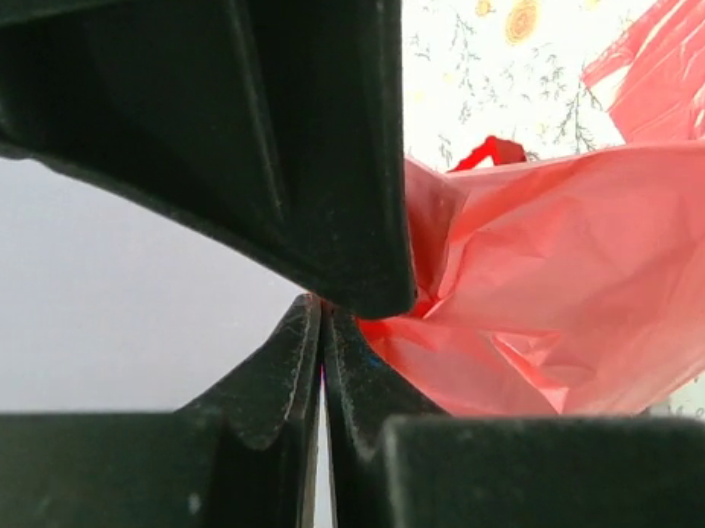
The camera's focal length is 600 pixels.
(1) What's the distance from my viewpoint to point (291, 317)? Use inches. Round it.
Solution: 5 in
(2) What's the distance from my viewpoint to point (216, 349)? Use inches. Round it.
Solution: 23 in
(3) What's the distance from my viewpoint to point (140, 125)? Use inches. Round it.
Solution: 4 in
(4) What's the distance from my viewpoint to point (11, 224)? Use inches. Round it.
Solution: 20 in
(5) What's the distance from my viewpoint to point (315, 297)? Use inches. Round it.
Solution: 5 in
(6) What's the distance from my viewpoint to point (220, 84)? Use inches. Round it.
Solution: 4 in
